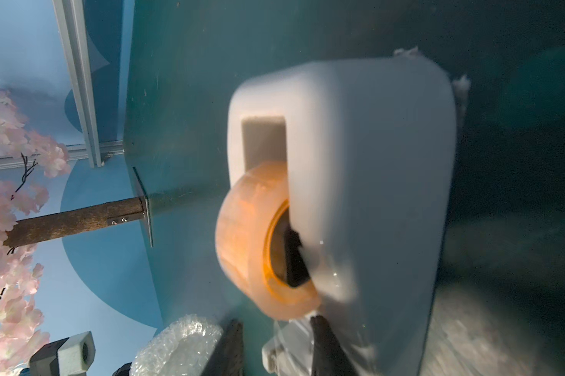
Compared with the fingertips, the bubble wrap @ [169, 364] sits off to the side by 3.7 inches to the left.
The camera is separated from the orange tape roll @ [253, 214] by 2.8 inches.
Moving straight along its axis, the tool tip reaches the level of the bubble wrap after 3.5 inches.
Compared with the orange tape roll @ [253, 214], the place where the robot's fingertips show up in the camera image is lower.
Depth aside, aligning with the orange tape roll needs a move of 0.2 inches to the left and 2.1 inches up.
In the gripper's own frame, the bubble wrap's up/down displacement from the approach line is 6.0 inches down.
